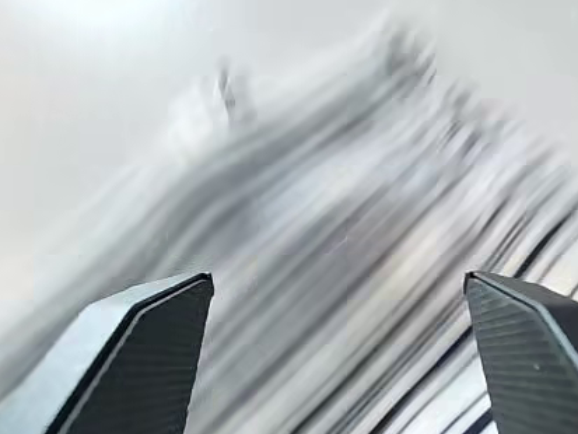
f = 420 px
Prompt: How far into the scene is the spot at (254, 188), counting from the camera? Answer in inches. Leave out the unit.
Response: 6.2

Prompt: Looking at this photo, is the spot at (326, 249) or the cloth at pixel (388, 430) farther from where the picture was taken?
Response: spot at (326, 249)

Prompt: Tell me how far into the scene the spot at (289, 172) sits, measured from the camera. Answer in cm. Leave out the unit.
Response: 15.9

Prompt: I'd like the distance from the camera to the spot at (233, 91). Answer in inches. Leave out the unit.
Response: 7.1

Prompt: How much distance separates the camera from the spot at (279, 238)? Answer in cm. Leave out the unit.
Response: 14.7

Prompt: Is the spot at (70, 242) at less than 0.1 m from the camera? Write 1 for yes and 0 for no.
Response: 0

